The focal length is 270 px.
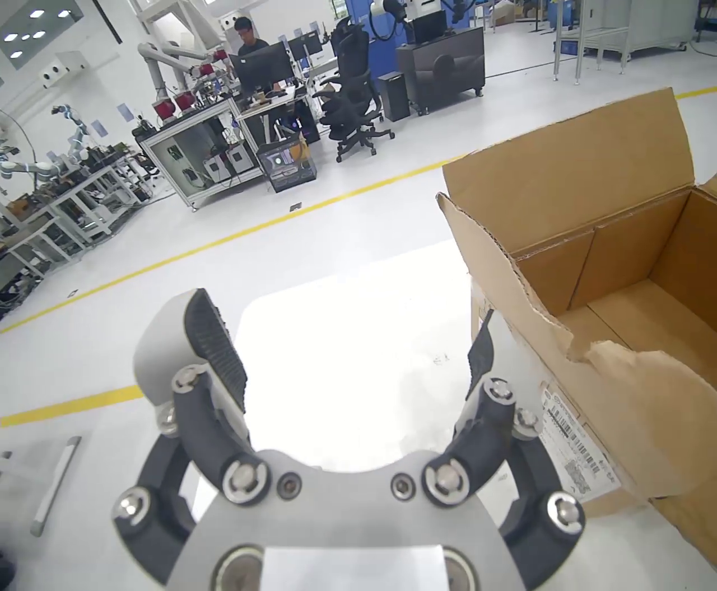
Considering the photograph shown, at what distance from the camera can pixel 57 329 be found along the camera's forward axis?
2.274m

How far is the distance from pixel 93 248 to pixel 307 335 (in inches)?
189.37

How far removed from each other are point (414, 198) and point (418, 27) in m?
2.438

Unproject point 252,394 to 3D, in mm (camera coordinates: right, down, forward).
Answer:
(-177, 177, 485)

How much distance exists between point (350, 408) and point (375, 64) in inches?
177.06

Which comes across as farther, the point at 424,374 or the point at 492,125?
the point at 492,125

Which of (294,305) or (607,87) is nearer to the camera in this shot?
(294,305)

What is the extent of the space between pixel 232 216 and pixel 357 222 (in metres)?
1.507

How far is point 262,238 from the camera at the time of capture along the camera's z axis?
219.0cm

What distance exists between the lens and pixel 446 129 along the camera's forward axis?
2600 mm

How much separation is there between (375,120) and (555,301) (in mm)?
3905

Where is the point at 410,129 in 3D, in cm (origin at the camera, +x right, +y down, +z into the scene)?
(67.8, -186.6, 289.5)

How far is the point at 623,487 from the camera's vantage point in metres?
0.158

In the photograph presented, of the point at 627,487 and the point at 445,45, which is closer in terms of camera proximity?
the point at 627,487

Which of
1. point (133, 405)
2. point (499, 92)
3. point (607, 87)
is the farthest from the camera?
point (499, 92)

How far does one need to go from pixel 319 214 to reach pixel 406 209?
0.726 metres

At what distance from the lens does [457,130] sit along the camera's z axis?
2.503m

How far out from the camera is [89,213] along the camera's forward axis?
3.515 meters

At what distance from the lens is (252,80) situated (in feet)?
8.821

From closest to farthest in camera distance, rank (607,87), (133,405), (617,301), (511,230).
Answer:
(511,230), (617,301), (133,405), (607,87)

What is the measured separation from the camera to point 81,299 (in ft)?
8.419

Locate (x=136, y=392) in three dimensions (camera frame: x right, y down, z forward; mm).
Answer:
(-1194, 528, 1445)

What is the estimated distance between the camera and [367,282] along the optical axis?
585 mm
